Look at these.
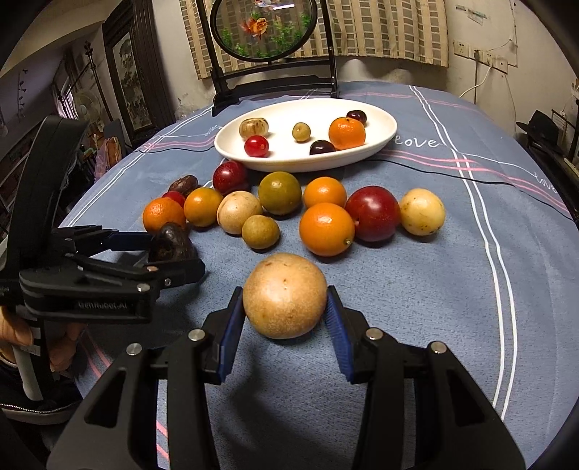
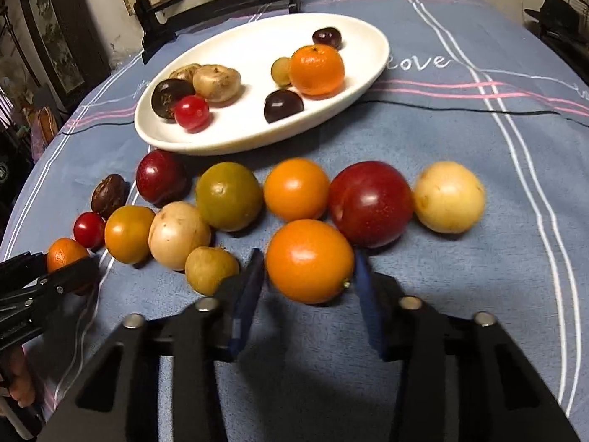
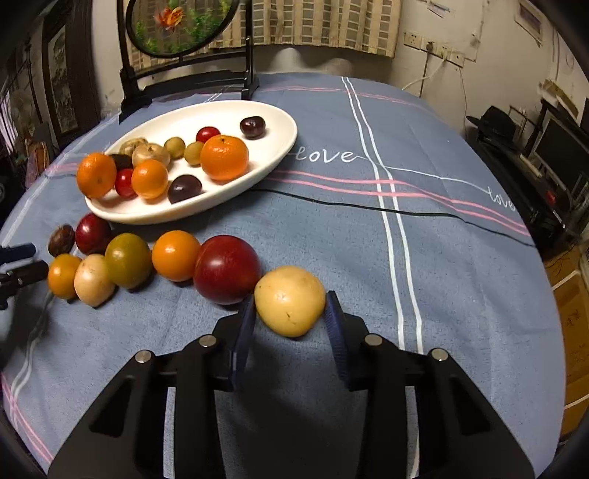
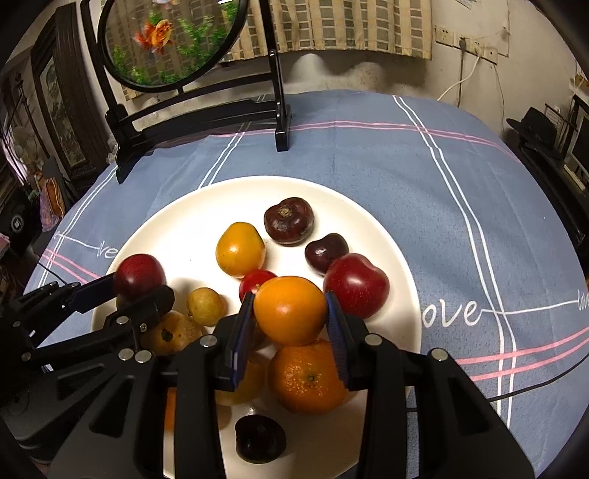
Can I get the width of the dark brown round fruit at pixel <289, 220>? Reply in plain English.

To grasp the dark brown round fruit at pixel <289, 220>, the gripper must open about 0.040 metres.

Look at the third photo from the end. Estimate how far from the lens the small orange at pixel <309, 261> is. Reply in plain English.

The depth at the small orange at pixel <309, 261> is 0.099 metres.

